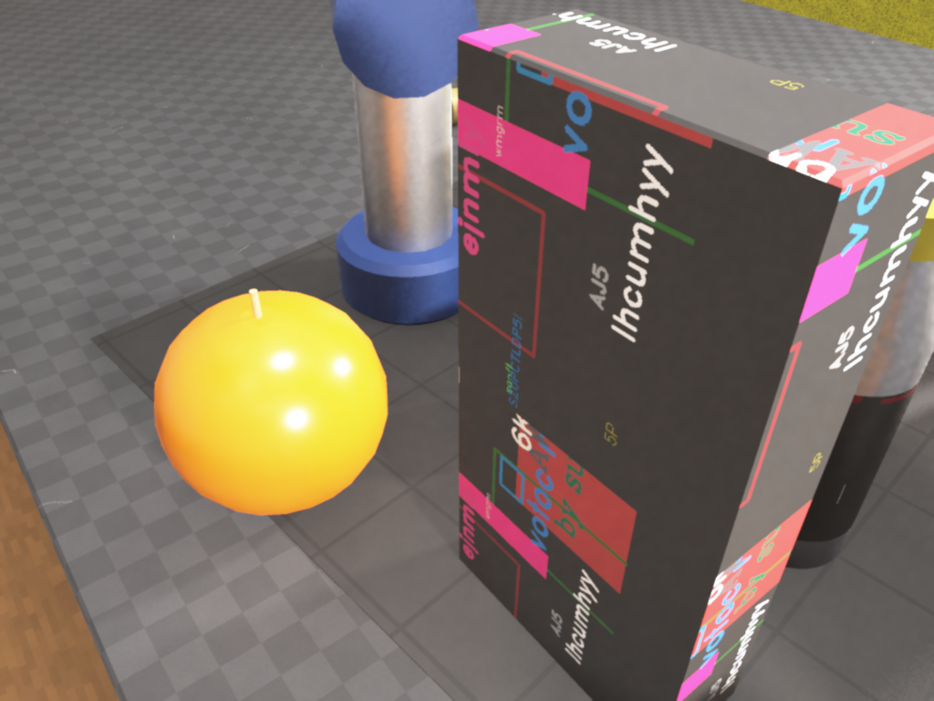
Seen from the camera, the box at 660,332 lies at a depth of 6 inches.
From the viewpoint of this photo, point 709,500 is 6 inches away.
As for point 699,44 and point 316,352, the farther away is point 699,44.
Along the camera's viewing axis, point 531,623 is 10 inches out.
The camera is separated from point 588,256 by 6 inches.
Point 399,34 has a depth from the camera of 12 inches.
